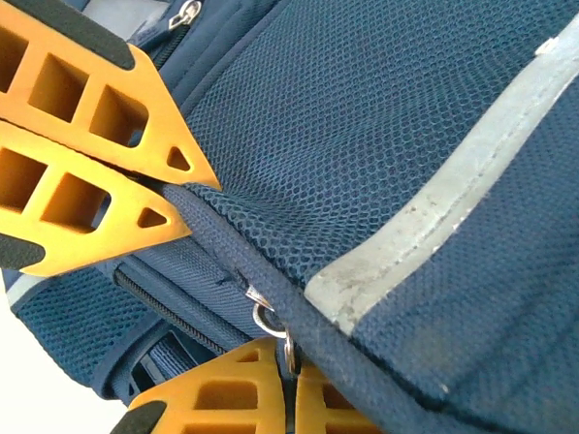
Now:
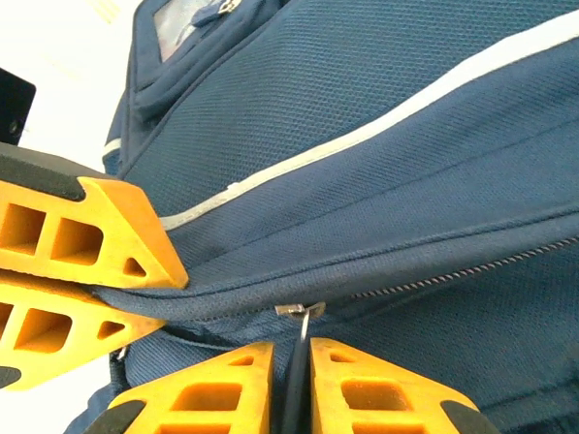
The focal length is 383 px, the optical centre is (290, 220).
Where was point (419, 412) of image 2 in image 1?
on the gripper
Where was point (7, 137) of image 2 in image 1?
out of view
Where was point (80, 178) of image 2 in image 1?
moved
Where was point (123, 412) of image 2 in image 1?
on the gripper
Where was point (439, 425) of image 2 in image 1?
on the gripper
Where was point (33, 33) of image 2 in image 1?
out of view
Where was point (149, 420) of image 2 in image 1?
on the gripper
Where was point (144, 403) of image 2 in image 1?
on the gripper
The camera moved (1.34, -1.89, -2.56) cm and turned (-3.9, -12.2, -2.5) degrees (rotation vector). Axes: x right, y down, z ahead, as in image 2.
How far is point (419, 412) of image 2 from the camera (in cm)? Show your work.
In image 1: it moves with the camera, so can't triangulate
Estimated depth: about 6.1 cm
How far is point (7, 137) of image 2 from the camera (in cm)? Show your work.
In image 1: out of view, so can't triangulate
Estimated depth: about 13.1 cm
